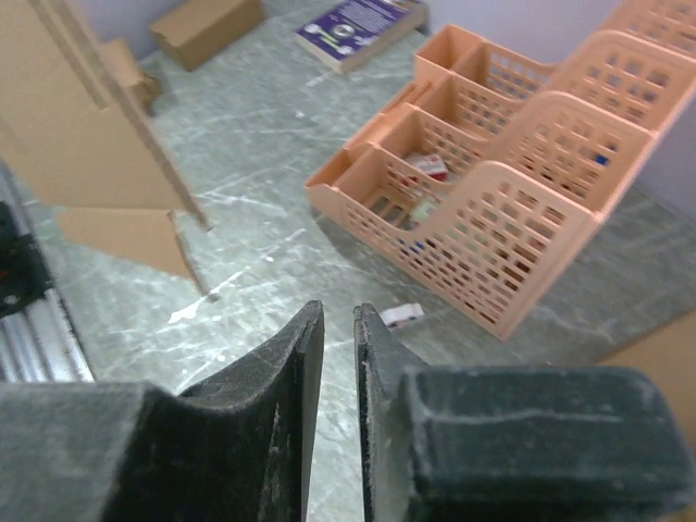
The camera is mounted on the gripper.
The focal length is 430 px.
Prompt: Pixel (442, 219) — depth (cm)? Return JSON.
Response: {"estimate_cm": 39.0}

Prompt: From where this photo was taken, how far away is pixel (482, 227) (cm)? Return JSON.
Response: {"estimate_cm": 36.4}

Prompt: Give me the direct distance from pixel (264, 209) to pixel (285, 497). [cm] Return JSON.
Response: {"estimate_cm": 56.4}

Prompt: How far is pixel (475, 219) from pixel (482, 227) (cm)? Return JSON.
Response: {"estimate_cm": 1.7}

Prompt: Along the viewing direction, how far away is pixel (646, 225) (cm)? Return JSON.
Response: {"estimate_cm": 55.1}

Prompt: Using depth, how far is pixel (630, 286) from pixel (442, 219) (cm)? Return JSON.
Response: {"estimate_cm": 29.5}

